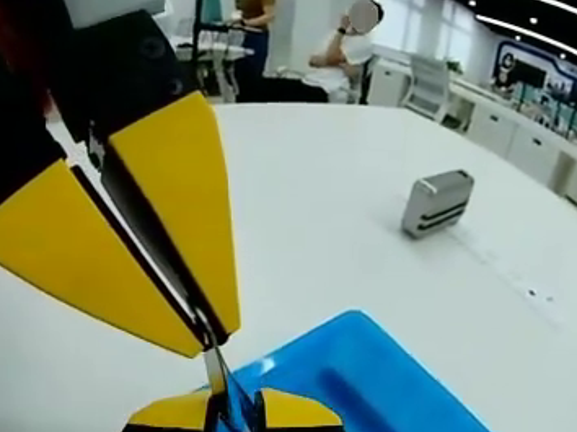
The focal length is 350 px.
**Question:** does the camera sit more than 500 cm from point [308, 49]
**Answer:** no

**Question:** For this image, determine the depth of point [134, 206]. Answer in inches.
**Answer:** 2.4 in

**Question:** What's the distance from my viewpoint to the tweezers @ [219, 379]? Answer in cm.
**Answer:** 8.9 cm

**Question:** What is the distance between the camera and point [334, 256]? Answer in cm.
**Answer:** 33.0 cm

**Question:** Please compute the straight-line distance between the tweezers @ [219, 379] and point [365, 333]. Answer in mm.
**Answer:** 124 mm

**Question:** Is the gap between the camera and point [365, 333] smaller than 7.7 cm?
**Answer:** no

